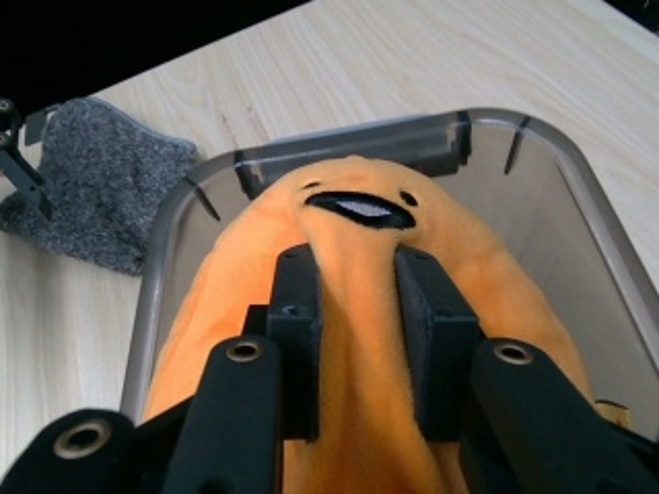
Q: Going by depth from the camera, is pixel column 202, row 134 the nearer one relative to pixel column 293, row 260? Return JSON.
A: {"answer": false}
Q: Going by depth from the camera, is pixel column 522, row 186 the nearer one relative to the orange plush toy @ column 365, row 268? Return JSON.
A: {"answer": false}
Q: Going by depth from the camera, is pixel column 209, row 208 the nearer one relative to pixel column 445, row 75? Return JSON.
A: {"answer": true}
Q: Going by depth from the camera, is pixel column 289, row 344 the nearer one relative to pixel column 382, row 237? Return JSON.
A: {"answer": true}
Q: Estimate the distance that separates pixel column 293, row 260 and the orange plush toy @ column 365, row 268. I need it in meters. Return JSON.
A: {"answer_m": 0.016}
Q: Any idea how far pixel column 209, row 208 is from pixel column 522, row 186 in meters? Return JSON.
A: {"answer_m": 0.132}
